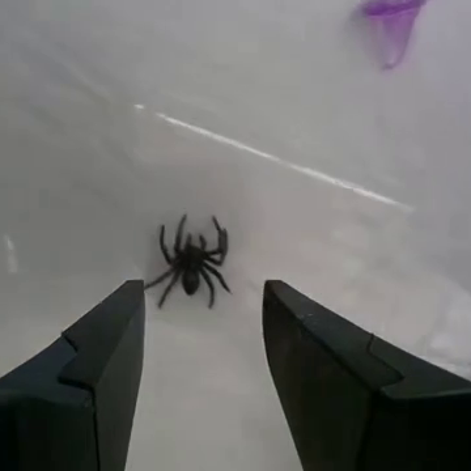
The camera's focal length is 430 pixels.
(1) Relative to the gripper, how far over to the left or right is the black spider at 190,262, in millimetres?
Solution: left by 5 mm
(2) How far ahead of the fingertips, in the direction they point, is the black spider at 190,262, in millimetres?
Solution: 36 mm
